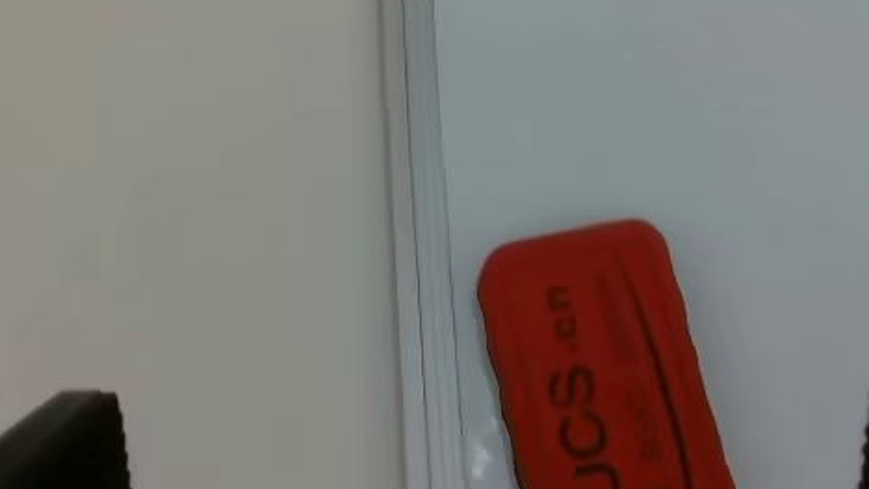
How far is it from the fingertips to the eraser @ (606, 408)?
19.3 centimetres

